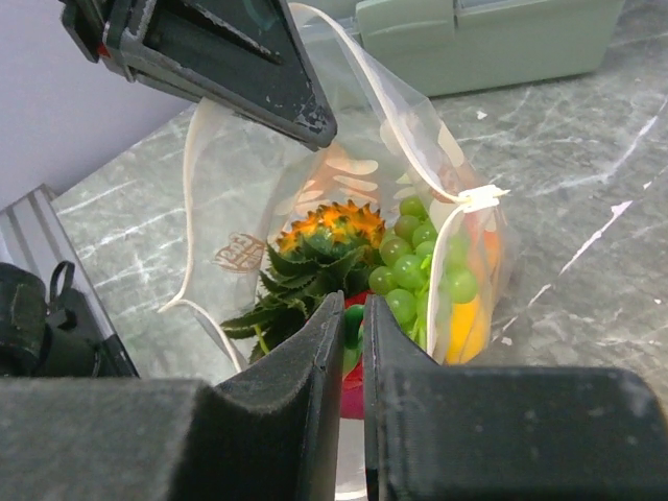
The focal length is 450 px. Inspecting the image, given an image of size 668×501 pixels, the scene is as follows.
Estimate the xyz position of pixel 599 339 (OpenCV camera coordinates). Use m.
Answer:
(0.205, 0.069, 0.331)

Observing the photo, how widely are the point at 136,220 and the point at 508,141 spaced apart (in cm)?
42.5

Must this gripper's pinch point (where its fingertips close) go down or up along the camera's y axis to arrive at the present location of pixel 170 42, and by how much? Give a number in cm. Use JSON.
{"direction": "up", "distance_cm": 8.9}

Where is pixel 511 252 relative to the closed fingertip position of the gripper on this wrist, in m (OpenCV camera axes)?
(0.146, -0.017, 0.231)

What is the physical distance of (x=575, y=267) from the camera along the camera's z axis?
36.6 cm

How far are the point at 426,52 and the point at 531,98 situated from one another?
131 millimetres

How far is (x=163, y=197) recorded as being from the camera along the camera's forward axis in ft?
1.81

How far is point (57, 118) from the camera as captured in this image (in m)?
0.58

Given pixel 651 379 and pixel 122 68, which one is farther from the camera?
pixel 651 379

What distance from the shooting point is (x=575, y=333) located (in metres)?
0.34

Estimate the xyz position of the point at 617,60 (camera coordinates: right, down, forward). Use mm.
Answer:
(315, -212, 473)

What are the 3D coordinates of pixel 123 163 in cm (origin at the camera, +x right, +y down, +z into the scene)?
(-26.9, -11.2, 60.7)

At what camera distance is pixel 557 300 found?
357 mm

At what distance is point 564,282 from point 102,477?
39.2 centimetres

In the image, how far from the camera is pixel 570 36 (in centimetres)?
42.5

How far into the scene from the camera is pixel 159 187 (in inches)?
22.13

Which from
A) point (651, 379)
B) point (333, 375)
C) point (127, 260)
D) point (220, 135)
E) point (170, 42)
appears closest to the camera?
point (333, 375)

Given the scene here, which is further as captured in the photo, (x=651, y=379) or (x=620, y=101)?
(x=620, y=101)

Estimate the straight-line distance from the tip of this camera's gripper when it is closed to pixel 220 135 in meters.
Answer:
0.09

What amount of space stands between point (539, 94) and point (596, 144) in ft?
0.30

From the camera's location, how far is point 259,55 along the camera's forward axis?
17.2cm

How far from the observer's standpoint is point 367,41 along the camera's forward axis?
435mm

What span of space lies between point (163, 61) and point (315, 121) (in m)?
0.06

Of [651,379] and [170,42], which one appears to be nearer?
[170,42]

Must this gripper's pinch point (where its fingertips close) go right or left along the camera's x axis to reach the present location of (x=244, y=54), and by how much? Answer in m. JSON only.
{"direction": "left", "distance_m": 0.041}

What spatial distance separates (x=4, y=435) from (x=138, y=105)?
66.1 cm

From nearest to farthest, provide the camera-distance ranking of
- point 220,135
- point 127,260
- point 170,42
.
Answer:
point 170,42 → point 220,135 → point 127,260
